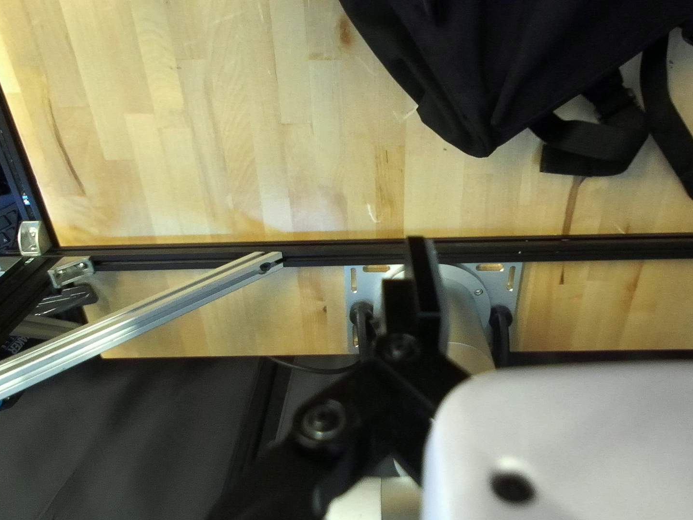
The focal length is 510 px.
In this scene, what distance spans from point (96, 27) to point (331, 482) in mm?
454

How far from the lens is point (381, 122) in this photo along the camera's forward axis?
0.455 meters

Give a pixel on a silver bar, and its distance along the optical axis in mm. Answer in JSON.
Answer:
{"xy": [137, 314], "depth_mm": 423}

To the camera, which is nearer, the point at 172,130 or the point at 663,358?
the point at 172,130

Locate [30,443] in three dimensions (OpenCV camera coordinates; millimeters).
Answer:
(-371, 215, 613)

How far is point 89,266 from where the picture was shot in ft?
1.737

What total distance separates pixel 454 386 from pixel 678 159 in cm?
45.9

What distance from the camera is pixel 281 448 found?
99 mm

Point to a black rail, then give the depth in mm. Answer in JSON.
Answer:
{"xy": [590, 250], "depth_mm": 489}

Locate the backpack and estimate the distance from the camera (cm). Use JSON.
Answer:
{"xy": [532, 68], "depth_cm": 36.9}

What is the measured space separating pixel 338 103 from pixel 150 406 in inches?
17.51

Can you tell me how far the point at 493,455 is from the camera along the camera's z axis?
0.074m

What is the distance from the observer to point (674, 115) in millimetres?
424

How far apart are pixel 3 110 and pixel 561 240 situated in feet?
1.756

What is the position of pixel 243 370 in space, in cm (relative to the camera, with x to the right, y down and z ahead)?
(-13.2, 14.4, 66.3)

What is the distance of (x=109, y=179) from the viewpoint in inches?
19.68

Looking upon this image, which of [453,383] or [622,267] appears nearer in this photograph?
[453,383]

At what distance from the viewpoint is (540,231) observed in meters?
0.501

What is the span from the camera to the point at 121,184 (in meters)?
0.501

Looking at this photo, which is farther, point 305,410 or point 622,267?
point 622,267
